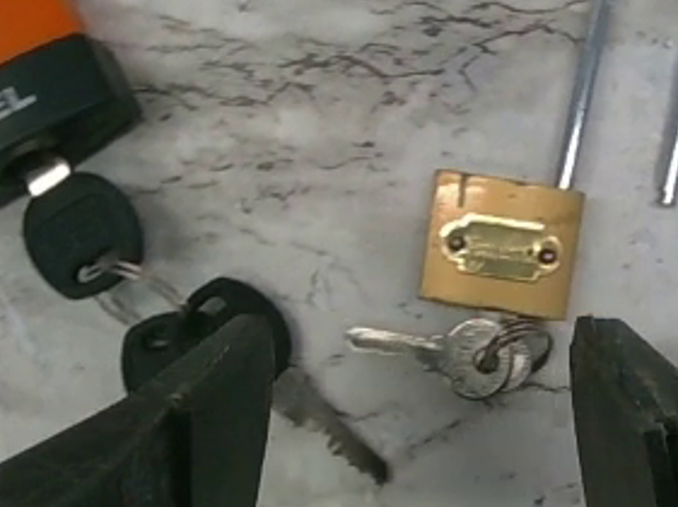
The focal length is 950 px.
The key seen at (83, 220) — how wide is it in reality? The true width of the key seen at (83, 220) is 22 millimeters.
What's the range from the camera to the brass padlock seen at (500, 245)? The distance from the camera to the brass padlock seen at (500, 245) comes out to 190 millimeters.
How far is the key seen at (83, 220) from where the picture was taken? The estimated depth of the key seen at (83, 220) from the camera is 185 millimeters.
